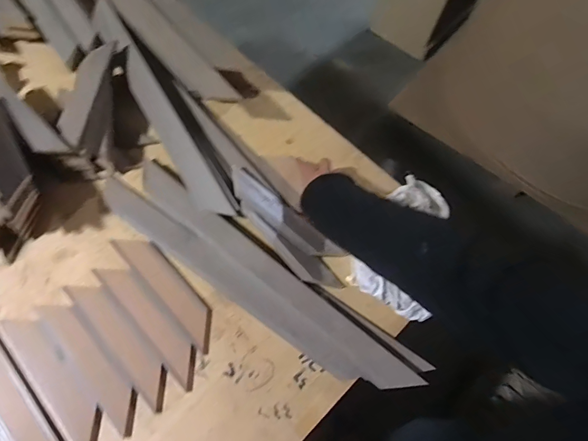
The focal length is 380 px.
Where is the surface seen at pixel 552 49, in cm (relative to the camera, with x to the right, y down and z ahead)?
(78.8, -52.1, 120.0)

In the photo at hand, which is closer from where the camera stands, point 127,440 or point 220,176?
point 127,440

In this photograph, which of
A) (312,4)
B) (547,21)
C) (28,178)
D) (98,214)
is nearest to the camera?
(28,178)

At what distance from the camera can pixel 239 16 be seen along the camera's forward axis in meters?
2.282

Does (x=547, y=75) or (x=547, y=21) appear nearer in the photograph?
(x=547, y=21)

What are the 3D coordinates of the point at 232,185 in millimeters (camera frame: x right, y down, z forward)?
(-98, -55, 599)

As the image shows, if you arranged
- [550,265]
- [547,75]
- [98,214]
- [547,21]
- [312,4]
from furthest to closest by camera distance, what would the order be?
1. [312,4]
2. [550,265]
3. [547,75]
4. [547,21]
5. [98,214]

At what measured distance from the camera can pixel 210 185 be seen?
0.589 meters

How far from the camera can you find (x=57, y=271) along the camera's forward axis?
55.7cm

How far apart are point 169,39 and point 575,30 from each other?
3.709 ft

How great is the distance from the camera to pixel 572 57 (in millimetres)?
1160

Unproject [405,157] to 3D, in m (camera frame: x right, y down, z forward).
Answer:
(0.470, -0.267, 1.636)

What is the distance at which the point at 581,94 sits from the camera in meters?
1.257

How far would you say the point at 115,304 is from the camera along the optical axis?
0.535 m

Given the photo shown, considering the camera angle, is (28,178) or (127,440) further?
(28,178)

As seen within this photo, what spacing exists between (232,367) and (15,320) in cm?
31.5

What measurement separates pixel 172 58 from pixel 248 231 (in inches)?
13.20

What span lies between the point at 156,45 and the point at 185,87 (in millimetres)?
90

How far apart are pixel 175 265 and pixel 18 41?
57.6cm

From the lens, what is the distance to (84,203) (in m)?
0.606

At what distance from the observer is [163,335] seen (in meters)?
0.526

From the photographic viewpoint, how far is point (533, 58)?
1.285 meters

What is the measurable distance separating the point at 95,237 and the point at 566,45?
53.22 inches
